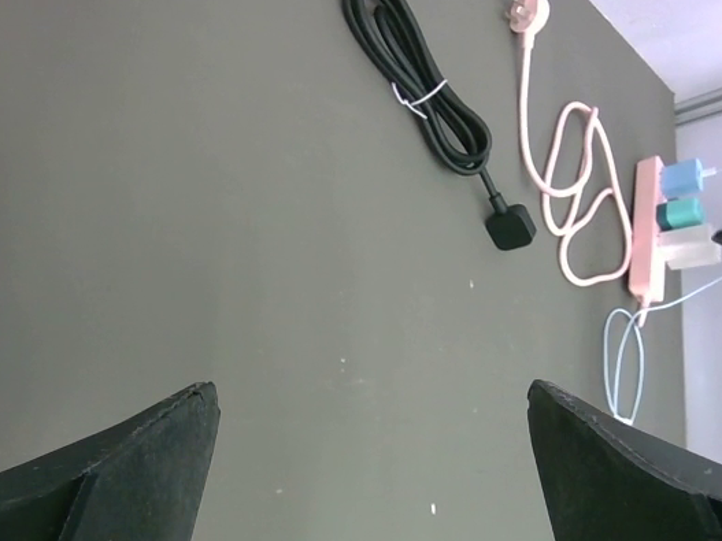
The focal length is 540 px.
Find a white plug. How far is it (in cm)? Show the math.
Pixel: (534, 19)
Edges: (510, 21), (547, 21)
Span in pixels = 547 − 510 = 37 px
Actual span ≈ 3.5 cm
Depth = focal length × actual span ÷ span in pixels = 540 × 3.5 ÷ 37 = 51.1 cm
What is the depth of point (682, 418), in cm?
77.7
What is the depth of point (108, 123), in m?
0.266
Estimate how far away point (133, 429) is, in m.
0.108
